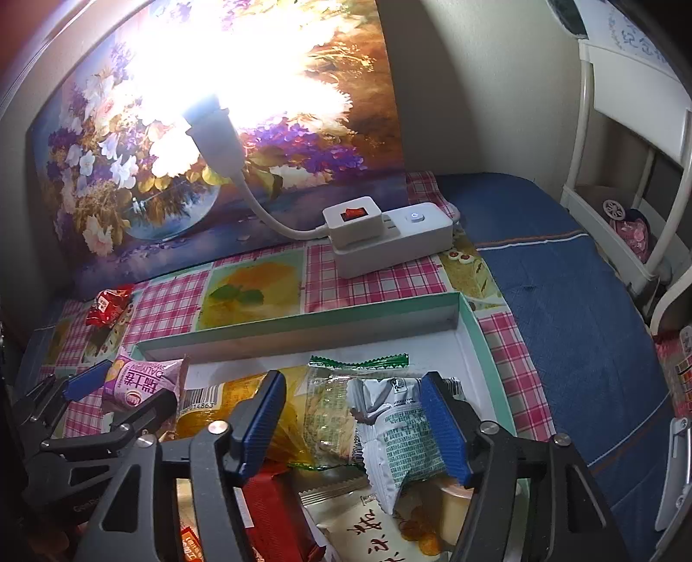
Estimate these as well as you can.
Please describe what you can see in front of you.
I see an open box holding assorted packaged items, resting on a patterned table covering, with my gripper's jaws in front of it. Behind it, a bright lamp on a flexible neck is plugged into a power adapter and shines on a picture of flowers. To the right there is some cloth and a light-coloured chair or frame.

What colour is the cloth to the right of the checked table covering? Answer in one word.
Blue

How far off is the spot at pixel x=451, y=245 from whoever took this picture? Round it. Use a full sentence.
The camera sees the spot at pixel x=451, y=245 at a depth of 24 cm.

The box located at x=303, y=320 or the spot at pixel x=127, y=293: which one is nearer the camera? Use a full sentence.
Depth-wise, of the box located at x=303, y=320 and the spot at pixel x=127, y=293, the nearer is the box located at x=303, y=320.

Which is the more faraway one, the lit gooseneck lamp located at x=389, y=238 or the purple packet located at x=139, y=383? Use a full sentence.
Between the lit gooseneck lamp located at x=389, y=238 and the purple packet located at x=139, y=383, the greater distance from the camera belongs to the lit gooseneck lamp.

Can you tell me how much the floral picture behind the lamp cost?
I can't tell what the floral picture cost just by looking at it.

